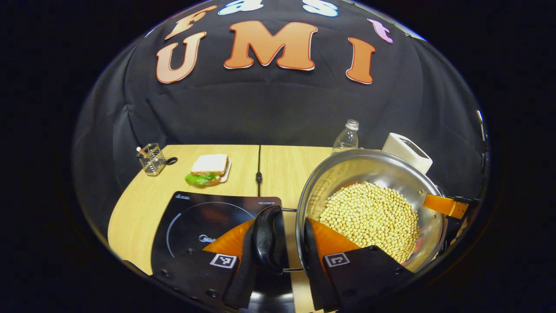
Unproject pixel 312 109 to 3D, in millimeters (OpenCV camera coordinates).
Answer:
(144, -223, 529)

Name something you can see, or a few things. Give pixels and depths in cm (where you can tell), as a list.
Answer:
- induction cooktop (204, 224): 21.0 cm
- pot (373, 204): 17.4 cm
- sandwich (209, 169): 37.1 cm
- wooden table (143, 204)

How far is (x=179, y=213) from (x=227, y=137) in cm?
44.4

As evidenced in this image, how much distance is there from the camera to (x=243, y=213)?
246 mm

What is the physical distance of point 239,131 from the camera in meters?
0.57

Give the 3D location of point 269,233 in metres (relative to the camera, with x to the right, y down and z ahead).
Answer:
(-0.007, 0.074, 0.102)

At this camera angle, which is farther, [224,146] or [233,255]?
[224,146]

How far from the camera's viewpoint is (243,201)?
0.903 ft

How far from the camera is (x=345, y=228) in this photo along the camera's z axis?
14.7 cm

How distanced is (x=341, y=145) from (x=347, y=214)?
18.0cm

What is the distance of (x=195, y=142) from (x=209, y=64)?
0.42 meters

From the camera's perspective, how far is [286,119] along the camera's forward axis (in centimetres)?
55.3

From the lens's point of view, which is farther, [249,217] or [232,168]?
[232,168]

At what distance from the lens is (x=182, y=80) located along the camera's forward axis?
1.352 ft

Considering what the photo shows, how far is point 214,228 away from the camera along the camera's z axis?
20.5cm

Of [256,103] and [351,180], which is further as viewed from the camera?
[256,103]

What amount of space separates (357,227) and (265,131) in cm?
52.2

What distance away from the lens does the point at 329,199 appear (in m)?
0.19
